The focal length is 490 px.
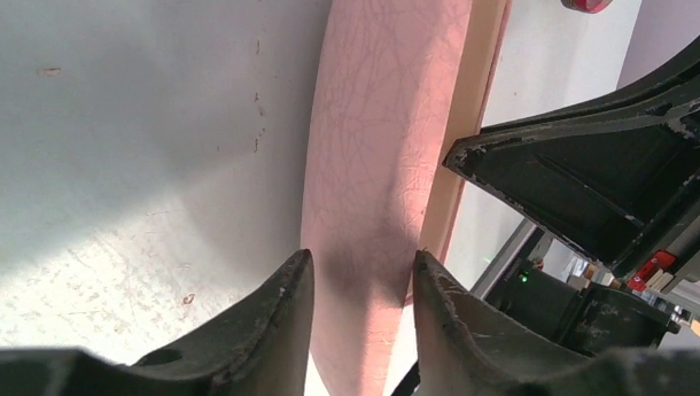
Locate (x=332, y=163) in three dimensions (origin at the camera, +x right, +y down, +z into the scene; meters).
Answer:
(-0.005, -0.010, 0.138)

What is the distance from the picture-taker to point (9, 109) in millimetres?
104

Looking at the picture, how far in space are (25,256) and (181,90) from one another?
55mm

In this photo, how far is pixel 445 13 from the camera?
0.107 metres

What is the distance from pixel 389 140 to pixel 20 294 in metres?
0.097

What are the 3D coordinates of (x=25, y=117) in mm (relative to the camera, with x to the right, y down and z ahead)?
(-69, -17, 107)

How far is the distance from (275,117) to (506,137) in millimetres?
95

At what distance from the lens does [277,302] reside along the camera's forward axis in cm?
10.0

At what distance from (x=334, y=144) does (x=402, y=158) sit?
24 millimetres

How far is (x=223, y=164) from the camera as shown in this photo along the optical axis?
0.155m

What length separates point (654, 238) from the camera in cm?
18.4

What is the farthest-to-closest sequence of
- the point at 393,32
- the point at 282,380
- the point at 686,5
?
1. the point at 686,5
2. the point at 393,32
3. the point at 282,380

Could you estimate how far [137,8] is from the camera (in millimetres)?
115

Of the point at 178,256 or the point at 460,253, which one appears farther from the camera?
the point at 460,253

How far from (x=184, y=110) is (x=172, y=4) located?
28mm

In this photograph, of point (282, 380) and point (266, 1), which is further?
point (266, 1)

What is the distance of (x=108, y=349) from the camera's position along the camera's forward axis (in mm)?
150

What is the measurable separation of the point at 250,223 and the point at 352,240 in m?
0.054

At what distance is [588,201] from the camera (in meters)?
0.199

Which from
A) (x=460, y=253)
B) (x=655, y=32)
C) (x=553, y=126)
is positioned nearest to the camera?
(x=553, y=126)

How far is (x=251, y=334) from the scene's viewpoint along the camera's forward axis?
0.084 metres

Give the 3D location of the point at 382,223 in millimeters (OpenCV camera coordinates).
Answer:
(9, 6, 126)

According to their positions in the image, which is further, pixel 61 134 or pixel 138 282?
pixel 138 282
